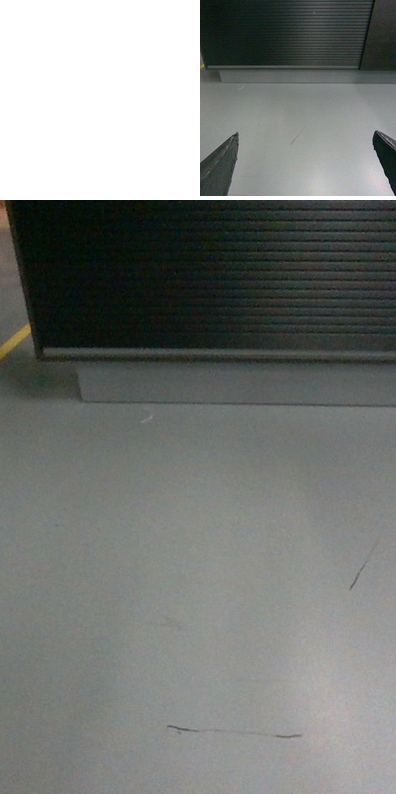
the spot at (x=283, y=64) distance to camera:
138cm.
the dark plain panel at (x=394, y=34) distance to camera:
126cm.
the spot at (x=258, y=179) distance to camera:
69cm.
